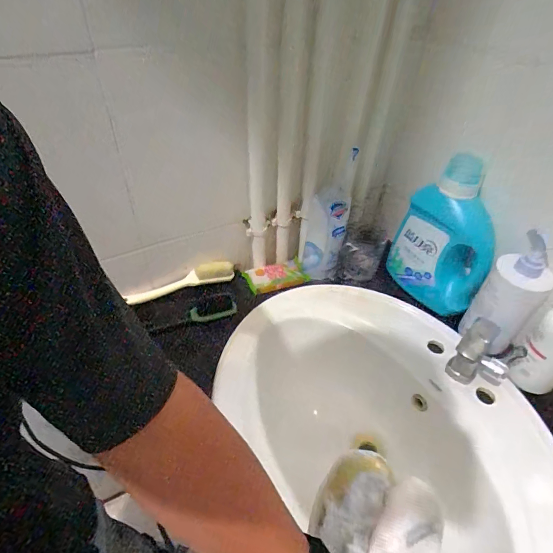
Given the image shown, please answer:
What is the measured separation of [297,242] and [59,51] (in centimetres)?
48.8

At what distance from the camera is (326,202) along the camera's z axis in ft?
2.211

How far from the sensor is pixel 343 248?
71.9 centimetres

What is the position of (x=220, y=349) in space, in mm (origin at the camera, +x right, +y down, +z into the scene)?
(-98, 128, 670)

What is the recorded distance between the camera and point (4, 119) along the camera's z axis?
8.82 inches

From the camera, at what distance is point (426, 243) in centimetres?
66.2

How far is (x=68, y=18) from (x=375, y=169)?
0.569 m

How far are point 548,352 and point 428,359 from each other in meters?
0.164

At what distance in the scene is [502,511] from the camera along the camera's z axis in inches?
19.16

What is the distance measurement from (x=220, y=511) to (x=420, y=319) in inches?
20.01

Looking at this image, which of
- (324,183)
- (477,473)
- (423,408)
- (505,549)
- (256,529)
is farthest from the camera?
(324,183)

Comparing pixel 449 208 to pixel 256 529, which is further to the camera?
pixel 449 208

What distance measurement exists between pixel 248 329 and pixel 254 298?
5.9 cm

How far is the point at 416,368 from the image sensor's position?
624 mm

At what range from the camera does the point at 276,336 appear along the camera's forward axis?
2.228 ft

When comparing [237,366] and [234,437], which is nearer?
[234,437]

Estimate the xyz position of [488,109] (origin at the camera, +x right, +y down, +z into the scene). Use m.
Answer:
(0.256, -0.202, 0.460)

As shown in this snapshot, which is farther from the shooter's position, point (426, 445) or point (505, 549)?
point (426, 445)

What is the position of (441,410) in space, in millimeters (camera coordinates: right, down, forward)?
(253, 205, 585)

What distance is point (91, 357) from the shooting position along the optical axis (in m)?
0.323

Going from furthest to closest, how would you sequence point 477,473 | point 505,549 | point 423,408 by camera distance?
point 423,408 > point 477,473 > point 505,549

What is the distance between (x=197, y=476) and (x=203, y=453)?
0.054ft

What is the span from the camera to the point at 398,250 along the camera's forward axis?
0.732 m
